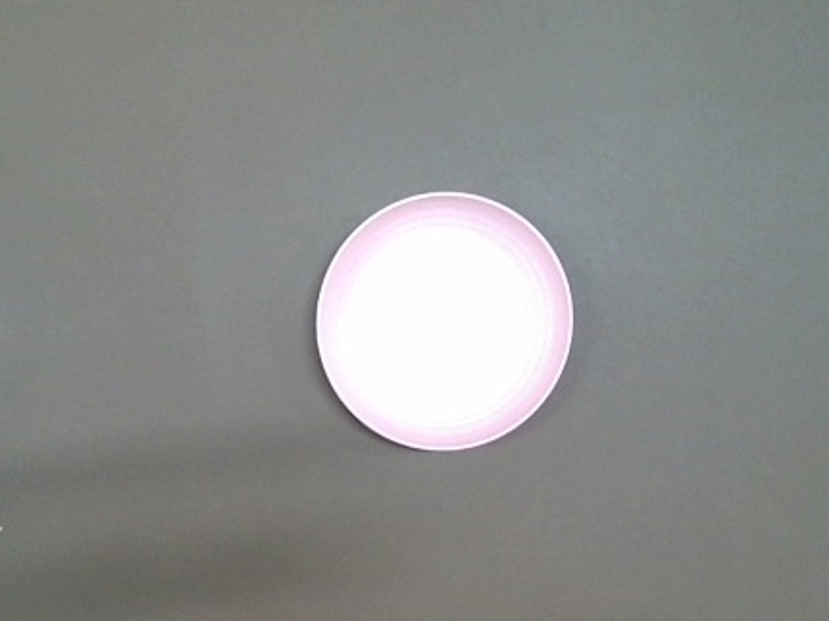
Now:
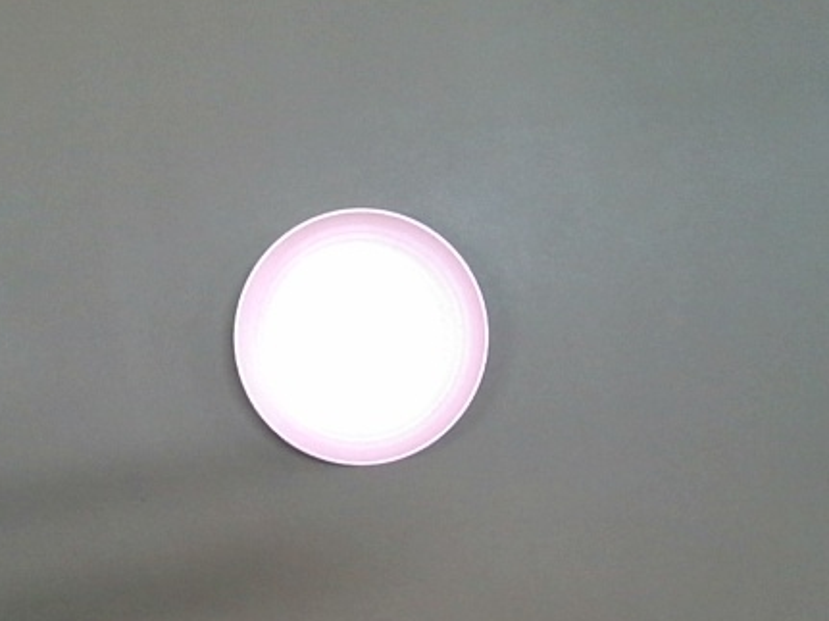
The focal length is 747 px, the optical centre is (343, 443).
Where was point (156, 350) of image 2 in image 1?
[237, 327]
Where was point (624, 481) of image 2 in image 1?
[701, 481]
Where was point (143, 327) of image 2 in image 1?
[225, 303]
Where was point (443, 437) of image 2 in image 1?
[519, 427]
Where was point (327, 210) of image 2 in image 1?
[416, 193]
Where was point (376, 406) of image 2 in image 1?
[453, 392]
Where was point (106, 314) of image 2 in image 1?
[190, 288]
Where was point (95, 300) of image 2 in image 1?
[180, 274]
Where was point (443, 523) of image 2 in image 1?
[514, 514]
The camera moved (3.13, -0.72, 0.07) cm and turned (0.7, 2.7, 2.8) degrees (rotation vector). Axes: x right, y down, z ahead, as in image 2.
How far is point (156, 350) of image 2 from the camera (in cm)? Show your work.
Match in image 1: (237, 327)
Lens distortion: small
With the camera's turn undone = (237, 327) rotated by (-0.7, -2.7, -2.8) degrees = (196, 342)
Parallax in x = 196 - 156 = 40 px
Pixels from centre = 196 - 343 = -147 px
Depth = (focal length * move right - pixels from centre * move ahead) / parallax = (747 * 3.13 - (-147) * 0.07) / 40 = (2338.11 - (-10.29)) / 40 = 2348.4 / 40 = 58.7 cm
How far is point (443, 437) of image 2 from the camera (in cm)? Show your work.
Match in image 1: (519, 427)
Lens distortion: small
With the camera's turn undone = (519, 427) rotated by (-0.7, -2.7, -2.8) degrees = (481, 429)
Parallax in x = 481 - 443 = 38 px
Pixels from centre = 481 - 343 = 138 px
Depth = (focal length * move right - pixels from centre * move ahead) / parallax = (747 * 3.13 - 138 * 0.07) / 38 = (2338.11 - 9.66) / 38 = 2328.45 / 38 = 61.3 cm
